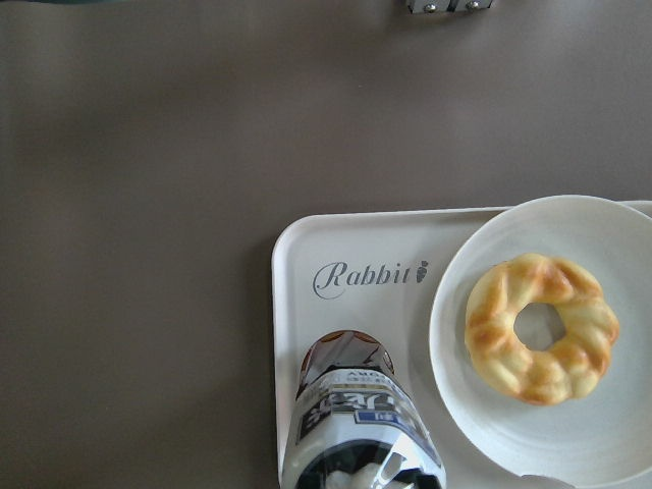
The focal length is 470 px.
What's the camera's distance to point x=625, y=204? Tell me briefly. About 350 millimetres.
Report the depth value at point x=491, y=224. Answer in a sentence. The depth is 333 millimetres.
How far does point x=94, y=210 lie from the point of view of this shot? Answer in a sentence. It's roughly 369 millimetres from the lens.
